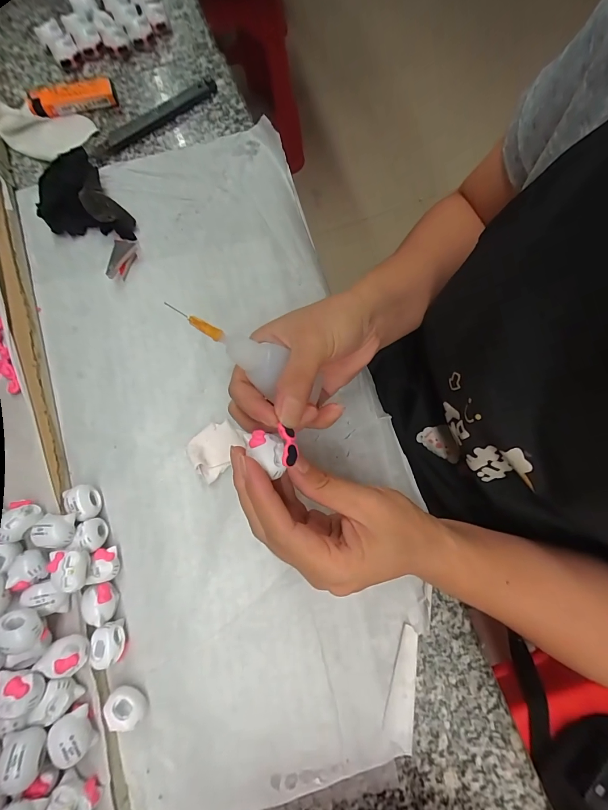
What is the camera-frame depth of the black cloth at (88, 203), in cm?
30.0
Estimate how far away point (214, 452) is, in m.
0.247
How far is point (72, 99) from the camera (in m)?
0.318
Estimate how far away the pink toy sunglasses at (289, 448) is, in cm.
17.1
